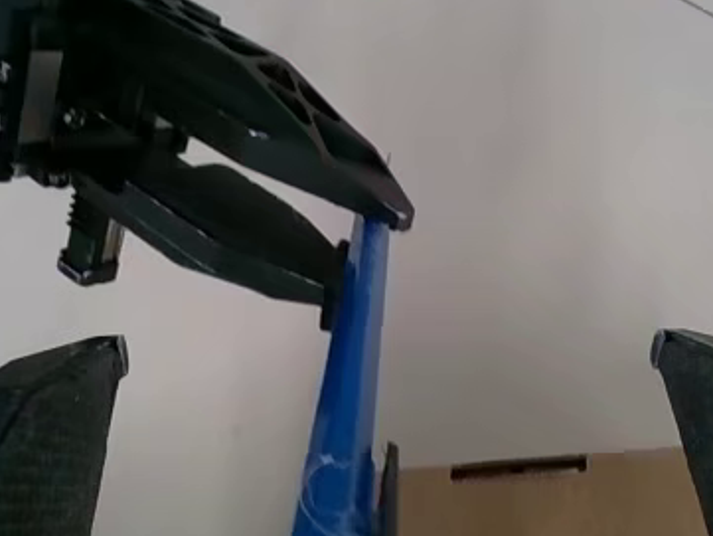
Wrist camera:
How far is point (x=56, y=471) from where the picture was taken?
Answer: About 7.8 centimetres from the camera.
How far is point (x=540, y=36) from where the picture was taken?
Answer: About 34.7 centimetres from the camera.
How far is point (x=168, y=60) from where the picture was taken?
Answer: About 15.1 centimetres from the camera.
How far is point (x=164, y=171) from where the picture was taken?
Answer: About 16.4 centimetres from the camera.
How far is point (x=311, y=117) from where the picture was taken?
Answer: About 14.9 centimetres from the camera.
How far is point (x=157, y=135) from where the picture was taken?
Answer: About 16.8 centimetres from the camera.
